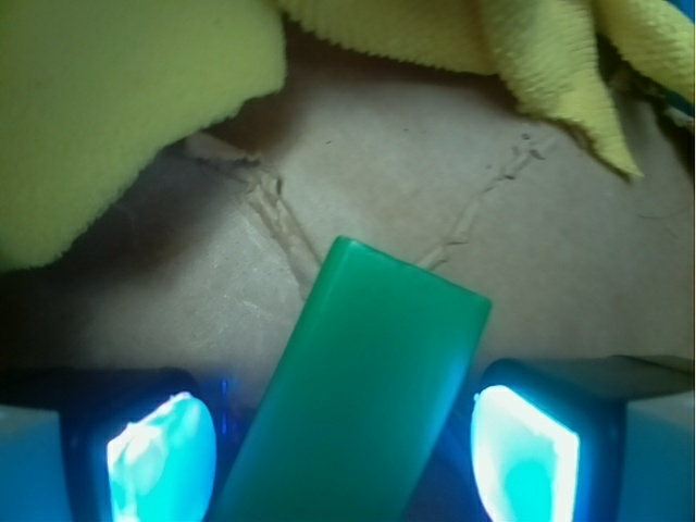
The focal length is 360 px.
* **point [656, 17] → point [233, 326] length (mm):** 117
* **point [583, 298]–point [434, 166] distance (mm):** 50
* **depth of point [434, 166] (mm):** 88
